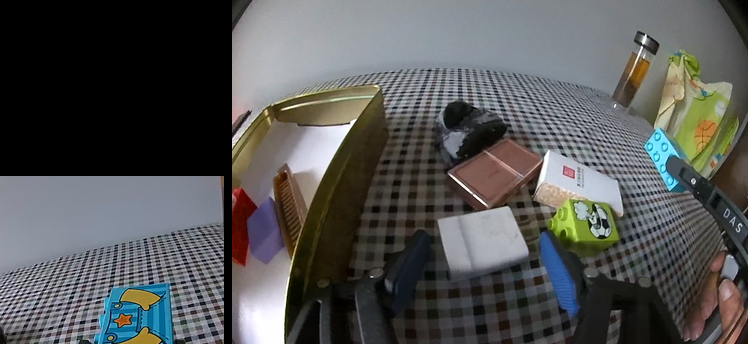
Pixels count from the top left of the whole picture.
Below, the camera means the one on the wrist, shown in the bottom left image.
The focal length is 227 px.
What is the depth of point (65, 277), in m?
0.35
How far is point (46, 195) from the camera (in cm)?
37.2
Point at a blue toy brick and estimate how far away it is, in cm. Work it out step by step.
Position in the image: (135, 340)
Edges: (95, 343), (172, 339)
Span in the image = √((172 - 95)² + (343 - 339)²) = 77 px
Real span ≈ 3.8 cm
Distance = focal length · real span / span in the image = 227 · 3.8 / 77 = 11.2 cm
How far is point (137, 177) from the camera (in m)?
0.37
